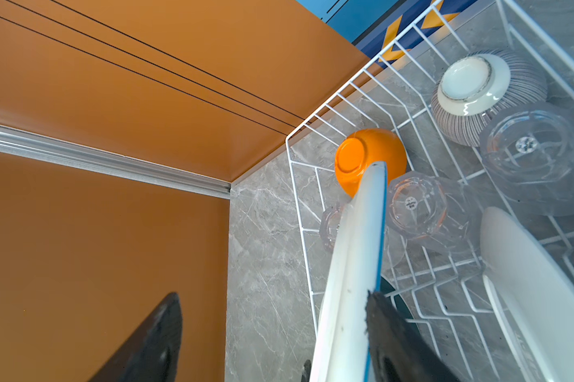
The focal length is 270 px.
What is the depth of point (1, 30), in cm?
42.4
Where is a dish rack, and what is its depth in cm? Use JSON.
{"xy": [437, 283], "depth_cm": 34.2}
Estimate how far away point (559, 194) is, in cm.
20.4
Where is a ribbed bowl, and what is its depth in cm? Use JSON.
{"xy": [461, 128], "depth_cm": 31.6}
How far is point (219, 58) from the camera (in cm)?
49.2
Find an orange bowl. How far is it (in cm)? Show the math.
Pixel: (372, 145)
Edge pixels: (335, 172), (402, 144)
Size in pixels = sqrt((402 - 335)^2 + (172 - 144)^2) = 73 px
True size: about 10.3 cm
Depth = focal length * true size / size in pixels = 270 * 10.3 / 73 = 38.1 cm
